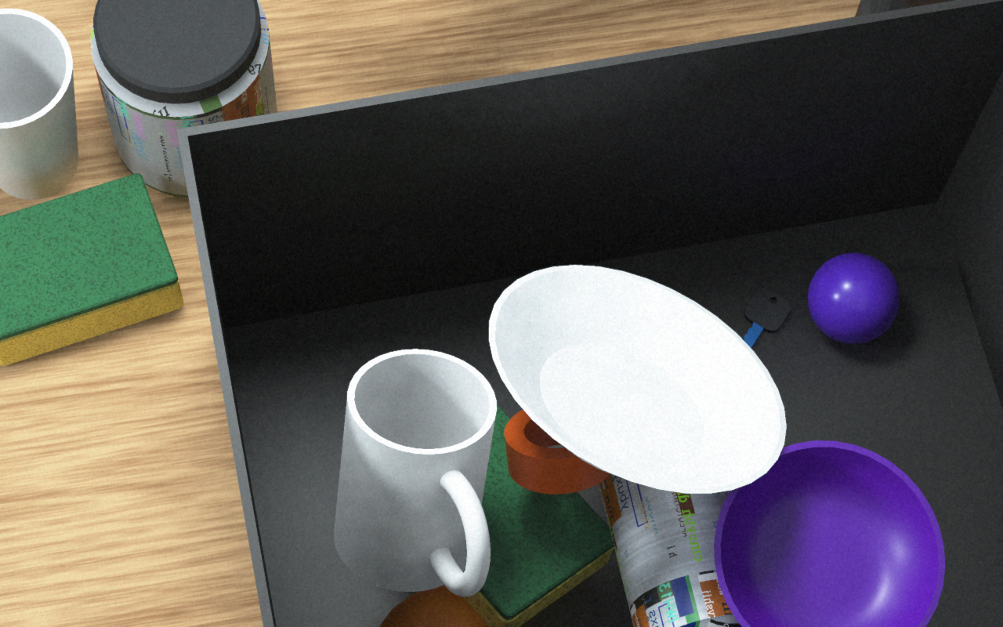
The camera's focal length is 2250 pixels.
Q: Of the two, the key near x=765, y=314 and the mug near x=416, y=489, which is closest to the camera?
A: the mug
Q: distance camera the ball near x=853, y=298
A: 115.2 centimeters
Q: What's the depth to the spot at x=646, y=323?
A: 105.8 centimeters
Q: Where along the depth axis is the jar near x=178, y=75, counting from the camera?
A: 110.8 centimeters
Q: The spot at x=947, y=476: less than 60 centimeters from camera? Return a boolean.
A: false
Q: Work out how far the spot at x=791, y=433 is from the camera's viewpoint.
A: 117.0 centimeters
